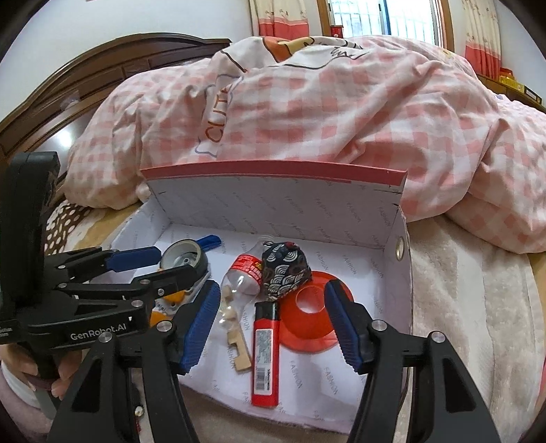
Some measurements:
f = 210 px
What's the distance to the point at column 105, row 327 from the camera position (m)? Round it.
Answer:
Roughly 0.07 metres from the viewpoint.
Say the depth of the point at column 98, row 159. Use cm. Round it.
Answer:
About 31 centimetres from the camera.
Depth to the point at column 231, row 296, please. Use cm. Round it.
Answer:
16 centimetres or so.
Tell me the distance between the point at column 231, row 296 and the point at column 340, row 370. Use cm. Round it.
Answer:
Estimated: 10 centimetres.
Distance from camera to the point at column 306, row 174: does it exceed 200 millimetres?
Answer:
no
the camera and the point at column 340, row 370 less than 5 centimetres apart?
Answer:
no
